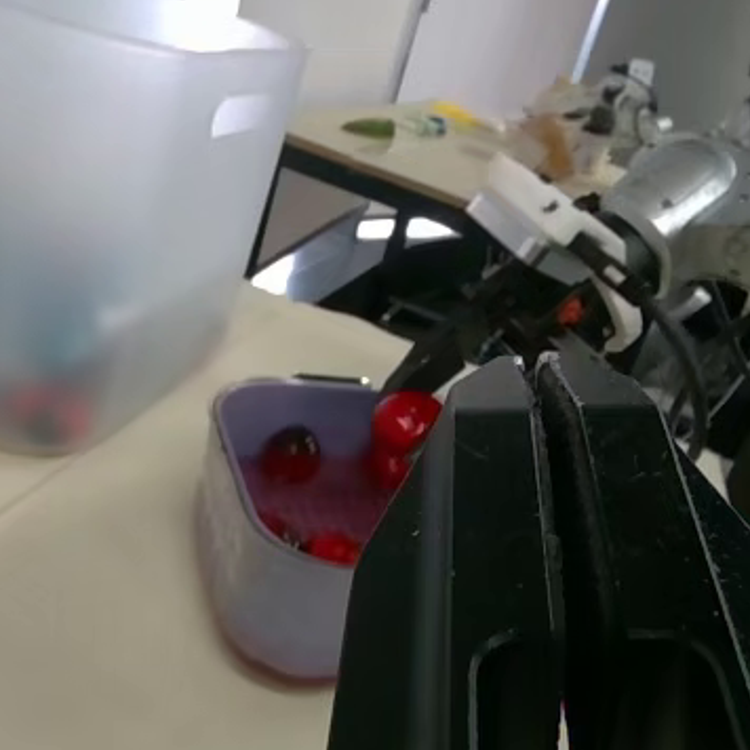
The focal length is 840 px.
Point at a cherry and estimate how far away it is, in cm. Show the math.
Location: (289, 462)
Edges: (262, 455), (321, 455)
Apparent size = 321 - 262 = 59 px
Actual size ≈ 3.0 cm
Depth = focal length · actual size / apparent size = 840 · 3.0 / 59 = 42.7 cm
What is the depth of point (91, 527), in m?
0.402
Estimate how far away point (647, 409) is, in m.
0.075
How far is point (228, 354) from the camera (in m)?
0.605
